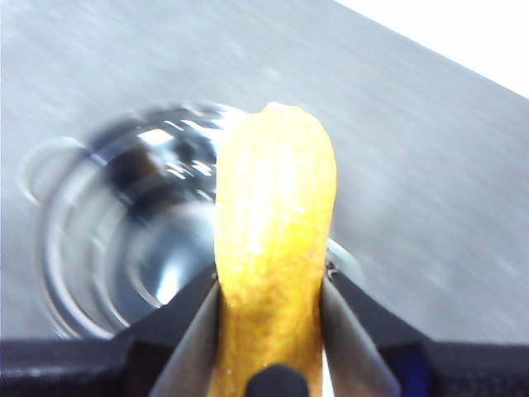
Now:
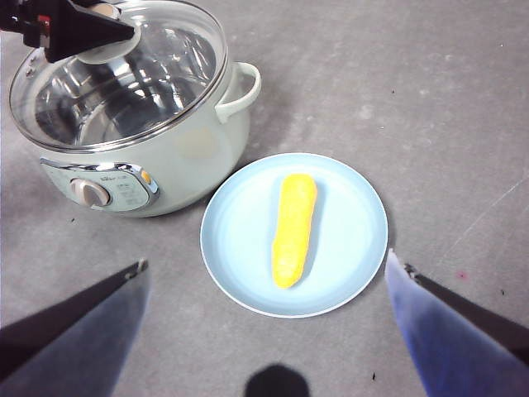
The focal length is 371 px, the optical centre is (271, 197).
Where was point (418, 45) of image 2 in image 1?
[510, 190]
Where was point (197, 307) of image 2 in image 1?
out of view
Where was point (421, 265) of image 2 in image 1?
out of view
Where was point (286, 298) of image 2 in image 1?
out of view
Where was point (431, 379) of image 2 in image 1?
on the gripper
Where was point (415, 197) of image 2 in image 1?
out of view
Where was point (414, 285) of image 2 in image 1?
on the gripper
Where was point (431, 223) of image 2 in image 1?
out of view
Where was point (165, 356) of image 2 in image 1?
out of view
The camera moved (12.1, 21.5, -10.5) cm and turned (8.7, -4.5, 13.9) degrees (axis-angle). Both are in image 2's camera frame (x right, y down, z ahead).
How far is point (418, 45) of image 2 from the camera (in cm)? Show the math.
Match in image 1: (510, 190)
Lens distortion: small
Without the rotation = (510, 190) rotated by (-8.7, 4.5, -13.9) degrees = (550, 183)
Disparity in y = 183 - 45 = 138 px
Pixels from centre = 183 - 197 = -14 px
Depth = (focal length * move down - pixels from centre * move ahead) / disparity = (371 * 21.5 - (-14) * (-10.5)) / 138 = (7976.5 - 147) / 138 = 7829.5 / 138 = 56.7 cm
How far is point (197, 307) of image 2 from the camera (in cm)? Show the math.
Match in image 1: out of view, so can't triangulate
Depth ≈ 38.4 cm
